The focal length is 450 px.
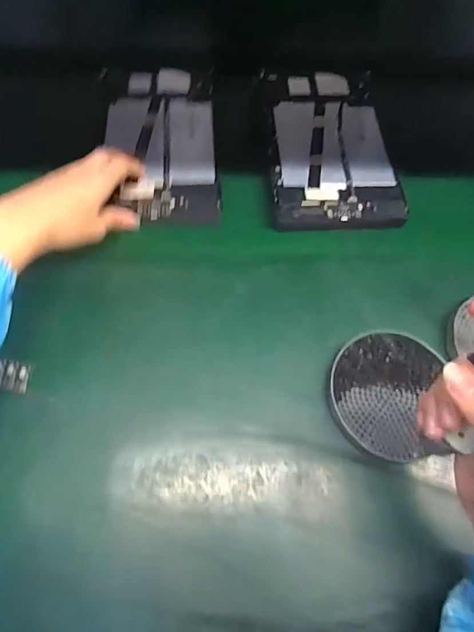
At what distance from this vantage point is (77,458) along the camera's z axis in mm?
429

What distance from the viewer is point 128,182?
0.502 m

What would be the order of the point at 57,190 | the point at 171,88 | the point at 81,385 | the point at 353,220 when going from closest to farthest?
the point at 57,190, the point at 81,385, the point at 353,220, the point at 171,88

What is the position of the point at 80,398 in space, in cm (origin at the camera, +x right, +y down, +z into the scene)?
(-15.0, 7.7, 44.0)

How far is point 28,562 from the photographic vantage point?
15.49 inches

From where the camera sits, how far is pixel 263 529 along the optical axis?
0.399 metres

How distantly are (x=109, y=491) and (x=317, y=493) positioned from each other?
18.6cm

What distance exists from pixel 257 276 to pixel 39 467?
28.2 centimetres

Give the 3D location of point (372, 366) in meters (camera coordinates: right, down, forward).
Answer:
(0.126, 0.044, 0.439)

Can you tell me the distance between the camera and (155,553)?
0.430 metres

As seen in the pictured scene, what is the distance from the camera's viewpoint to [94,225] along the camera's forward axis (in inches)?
16.90

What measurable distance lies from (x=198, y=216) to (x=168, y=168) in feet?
0.230

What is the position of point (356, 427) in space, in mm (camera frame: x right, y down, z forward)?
(104, 95, 417)

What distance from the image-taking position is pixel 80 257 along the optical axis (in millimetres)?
460

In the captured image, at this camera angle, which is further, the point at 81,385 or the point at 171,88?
the point at 171,88

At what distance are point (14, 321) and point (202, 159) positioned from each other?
27.2cm

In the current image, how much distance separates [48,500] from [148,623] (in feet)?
0.430

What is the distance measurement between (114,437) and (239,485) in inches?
5.07

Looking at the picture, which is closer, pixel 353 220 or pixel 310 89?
pixel 353 220

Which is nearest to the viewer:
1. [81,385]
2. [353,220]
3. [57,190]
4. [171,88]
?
[57,190]

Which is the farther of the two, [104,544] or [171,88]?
[171,88]

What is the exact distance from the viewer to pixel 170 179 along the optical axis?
50.6 cm

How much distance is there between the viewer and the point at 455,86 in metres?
1.302
